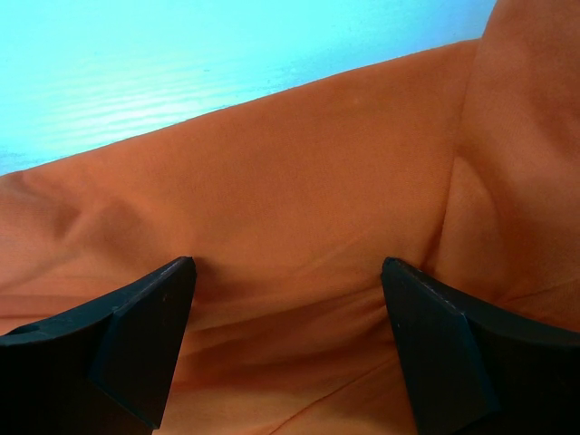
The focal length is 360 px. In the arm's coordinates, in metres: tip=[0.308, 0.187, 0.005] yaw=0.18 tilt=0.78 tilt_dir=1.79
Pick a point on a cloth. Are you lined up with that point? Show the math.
Cloth: at (433, 159)
Going straight down, the gripper lands at: (286, 265)
Offset right in the image: about 0.058 m
Offset up in the image: about 0.042 m
Image right, in the arm's axes = (cos(yaw), sin(yaw)) = (cos(0.18), sin(0.18)) = (0.984, 0.179)
Image up, in the arm's axes = (-sin(yaw), cos(yaw)) = (-0.179, 0.984)
Move = offset right * image right + offset up * image up = 0.058 * (0.984, 0.179) + 0.042 * (-0.179, 0.984) = (0.050, 0.052) m
Target = tip + move = (0.308, 0.187) + (0.050, 0.052) = (0.358, 0.239) m
Length of the move = sqrt(0.050^2 + 0.052^2) = 0.072 m
Lined up (within 0.02 m)? 0.072 >= 0.02, so no
